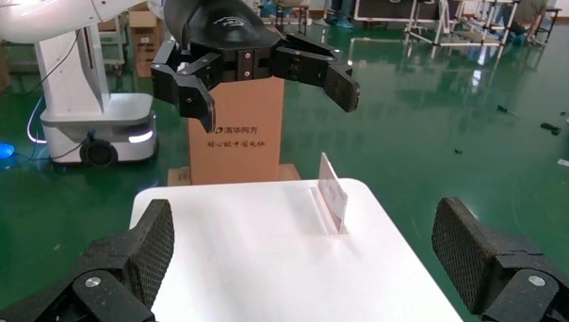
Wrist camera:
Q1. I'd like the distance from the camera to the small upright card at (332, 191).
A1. 91.1 cm

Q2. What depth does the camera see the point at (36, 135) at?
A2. 290.6 cm

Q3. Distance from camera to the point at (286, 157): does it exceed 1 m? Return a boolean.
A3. true

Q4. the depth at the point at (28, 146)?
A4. 275.9 cm

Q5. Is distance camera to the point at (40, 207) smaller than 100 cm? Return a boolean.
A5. false

